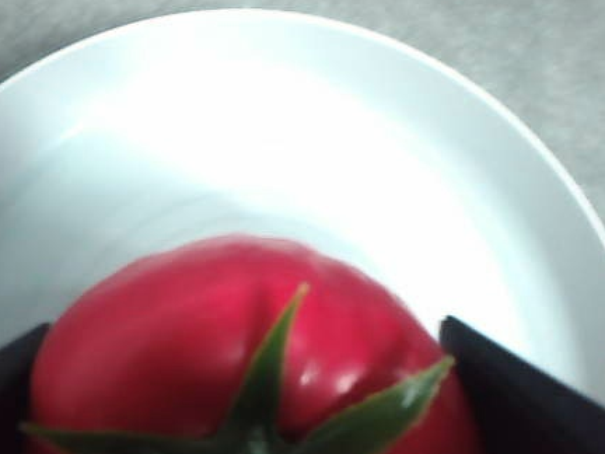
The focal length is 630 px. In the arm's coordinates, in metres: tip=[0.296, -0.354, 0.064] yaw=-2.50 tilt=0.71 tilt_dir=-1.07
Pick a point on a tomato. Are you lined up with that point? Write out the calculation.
Tomato: pixel (150, 355)
Going straight down, the gripper lands at: (255, 337)
Offset right in the image ≈ -0.019 m
Offset up in the image ≈ -0.006 m
Image right, in the arm's axes = (cos(yaw), sin(yaw)) = (cos(-2.50), sin(-2.50)) = (-0.801, -0.598)
Image up, in the arm's axes = (-sin(yaw), cos(yaw)) = (0.598, -0.801)
Move = offset right × image right + offset up × image up = -0.019 × (-0.801, -0.598) + (-0.006) × (0.598, -0.801) = (0.012, 0.016) m
New position = tip + move = (0.296, -0.354) + (0.012, 0.016) = (0.308, -0.338) m
Length of the move = √(0.012² + 0.016²) = 0.02000 m
Lined up (within 0.02 m)? 0.02000 ≥ 0.02, so no
